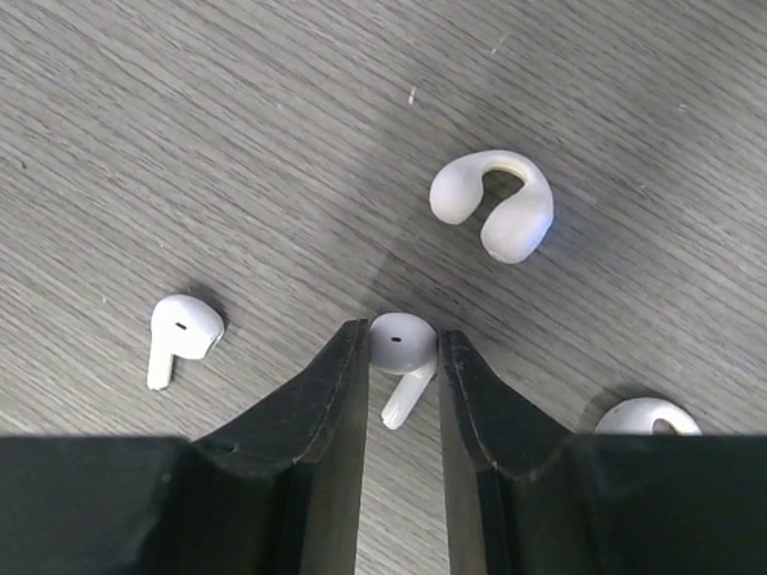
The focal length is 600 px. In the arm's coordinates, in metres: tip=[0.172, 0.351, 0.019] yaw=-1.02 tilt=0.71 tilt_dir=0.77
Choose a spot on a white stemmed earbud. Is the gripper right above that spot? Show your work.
White stemmed earbud: at (187, 325)
Where the gripper would land: (402, 347)
Error right in the image: about -0.053 m
Error up in the image: about 0.005 m
Image right, in the arm's axes = (cos(yaw), sin(yaw)) = (cos(-1.02), sin(-1.02)) = (0.523, -0.852)
Image up, in the arm's axes = (-sin(yaw), cos(yaw)) = (0.852, 0.523)
Move = error right * image right + error up * image up = -0.053 * (0.523, -0.852) + 0.005 * (0.852, 0.523) = (-0.023, 0.048) m
Target = tip + move = (0.172, 0.351) + (-0.023, 0.048) = (0.149, 0.399) m
Length of the move = sqrt((-0.023)^2 + 0.048^2) = 0.053 m
Lined up (within 0.02 m)? 0.053 >= 0.02, so no
